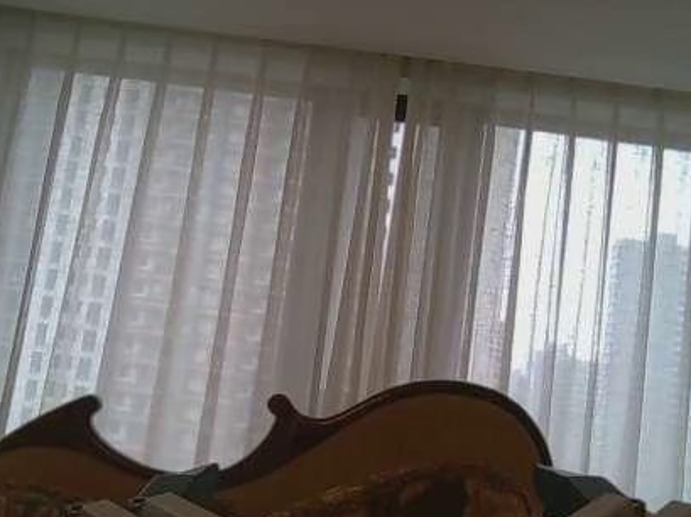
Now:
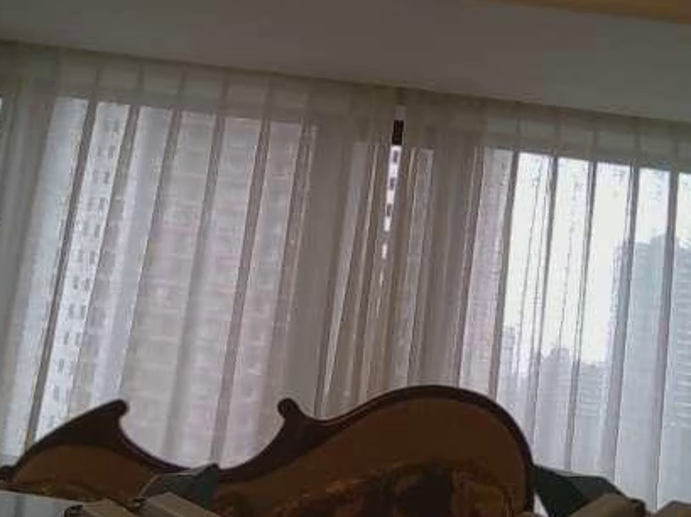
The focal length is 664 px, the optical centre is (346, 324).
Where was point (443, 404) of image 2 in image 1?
[451, 400]
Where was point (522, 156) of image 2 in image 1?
[536, 133]
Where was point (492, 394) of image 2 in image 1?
[504, 390]
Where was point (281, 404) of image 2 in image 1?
[272, 401]
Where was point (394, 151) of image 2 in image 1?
[397, 128]
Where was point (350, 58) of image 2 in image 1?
[350, 22]
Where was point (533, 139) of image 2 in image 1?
[547, 115]
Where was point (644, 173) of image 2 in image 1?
[668, 152]
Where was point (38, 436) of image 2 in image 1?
[3, 436]
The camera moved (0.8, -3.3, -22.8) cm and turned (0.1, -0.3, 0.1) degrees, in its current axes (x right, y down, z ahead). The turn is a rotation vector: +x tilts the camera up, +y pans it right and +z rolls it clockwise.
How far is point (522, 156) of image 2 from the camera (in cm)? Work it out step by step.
In image 1: (536, 133)
Lens distortion: small
Corrected for the turn = (536, 133) rotated by (-0.1, 0.3, -0.1) degrees = (539, 134)
Shift in y = 134 - 156 = -22 px
Pixels from centre = 134 - 324 = -190 px
Depth = (focal length * move down - pixels from centre * move ahead) / shift = (664 * (-3.3) - (-190) * (-22.8)) / (-22) = (-2191.2 - 4332) / (-22) = -6523.2 / (-22) = 296.5 cm
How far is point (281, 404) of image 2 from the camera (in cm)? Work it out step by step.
In image 1: (272, 401)
Lens distortion: small
Corrected for the turn = (272, 401) rotated by (-0.1, 0.3, -0.1) degrees = (276, 402)
Shift in x = 276 - 281 = -5 px, too small to triangulate
Estimated depth ~ 217.4 cm
